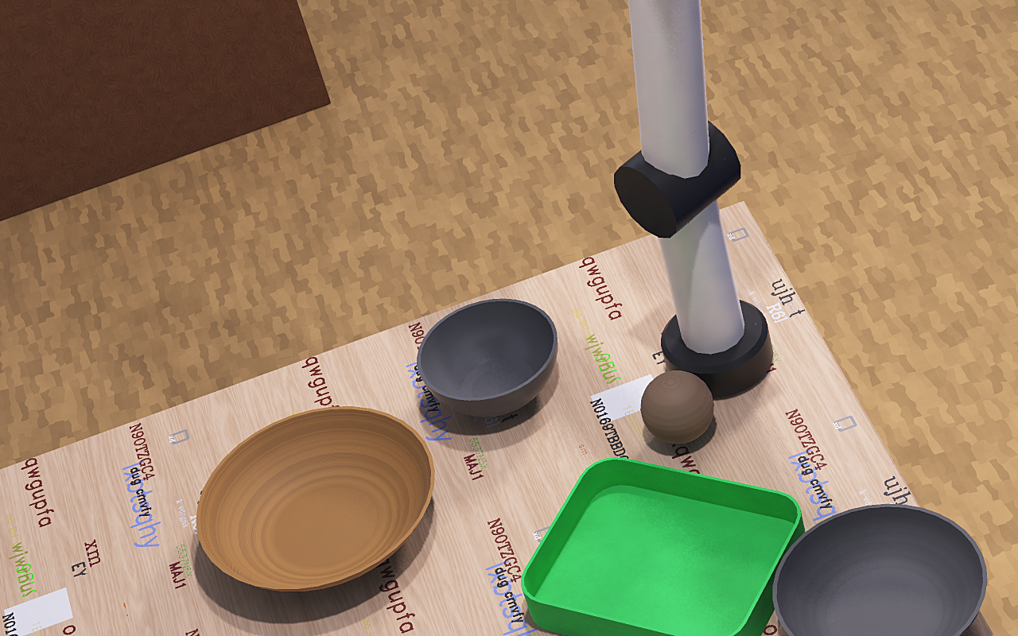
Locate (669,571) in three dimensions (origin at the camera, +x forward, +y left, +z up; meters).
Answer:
(2.106, -0.119, -0.188)

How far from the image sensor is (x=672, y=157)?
2074mm

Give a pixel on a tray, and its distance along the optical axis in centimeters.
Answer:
[660, 554], 212.0 centimeters

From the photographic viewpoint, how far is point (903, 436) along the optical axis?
10.738ft

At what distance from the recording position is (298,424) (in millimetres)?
2262

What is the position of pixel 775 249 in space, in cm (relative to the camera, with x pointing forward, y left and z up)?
(355.1, -33.3, 8.6)

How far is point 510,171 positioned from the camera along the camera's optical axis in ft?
12.378

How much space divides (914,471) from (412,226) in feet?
2.723

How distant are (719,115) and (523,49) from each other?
34.2 centimetres

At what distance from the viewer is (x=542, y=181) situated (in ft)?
12.281

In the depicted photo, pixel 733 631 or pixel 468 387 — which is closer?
pixel 733 631

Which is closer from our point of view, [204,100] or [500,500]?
[500,500]

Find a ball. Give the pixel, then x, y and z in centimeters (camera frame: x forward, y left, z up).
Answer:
[677, 407], at (216.4, -12.8, -6.8)

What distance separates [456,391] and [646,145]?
313 mm

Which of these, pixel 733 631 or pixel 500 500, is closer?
pixel 733 631

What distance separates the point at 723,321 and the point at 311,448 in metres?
0.346

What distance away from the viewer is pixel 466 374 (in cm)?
230.3

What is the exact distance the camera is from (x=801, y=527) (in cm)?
208.2

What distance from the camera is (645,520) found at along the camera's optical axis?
2.148 m
